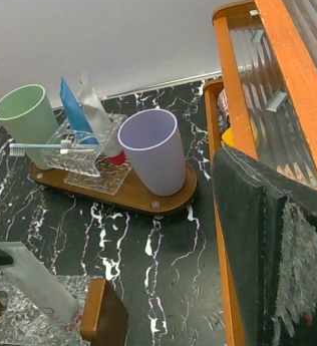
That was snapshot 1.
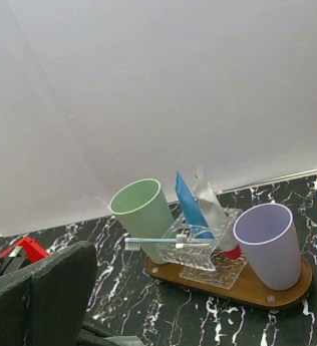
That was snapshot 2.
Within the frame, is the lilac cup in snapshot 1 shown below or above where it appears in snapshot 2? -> above
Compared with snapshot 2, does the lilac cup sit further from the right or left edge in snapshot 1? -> right
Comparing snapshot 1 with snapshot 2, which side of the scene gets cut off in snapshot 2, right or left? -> right
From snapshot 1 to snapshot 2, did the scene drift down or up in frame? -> down
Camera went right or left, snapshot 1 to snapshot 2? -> left
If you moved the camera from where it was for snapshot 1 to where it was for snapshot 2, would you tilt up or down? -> up
